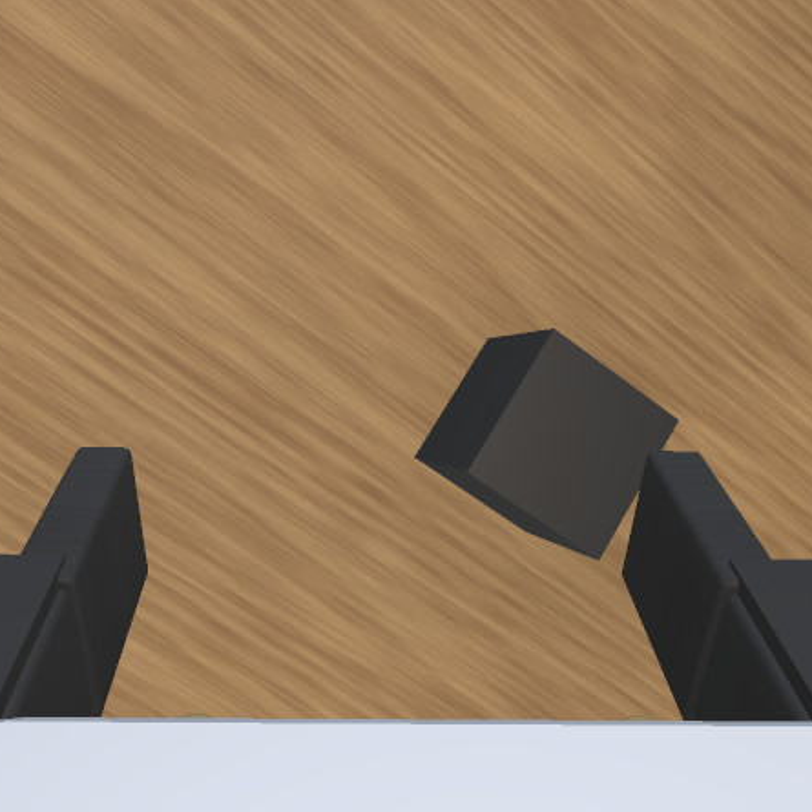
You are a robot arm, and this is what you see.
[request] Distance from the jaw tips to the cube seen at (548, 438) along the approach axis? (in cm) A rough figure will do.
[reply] Around 2 centimetres
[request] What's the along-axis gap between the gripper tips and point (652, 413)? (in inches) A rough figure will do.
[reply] Around 1 inch
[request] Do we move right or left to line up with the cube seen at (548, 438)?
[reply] Right
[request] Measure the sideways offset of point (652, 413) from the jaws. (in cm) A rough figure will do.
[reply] Right: 5 centimetres
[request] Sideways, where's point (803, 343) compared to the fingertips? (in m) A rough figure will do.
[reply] Right: 0.09 metres
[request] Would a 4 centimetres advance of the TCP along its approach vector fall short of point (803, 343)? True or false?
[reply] True
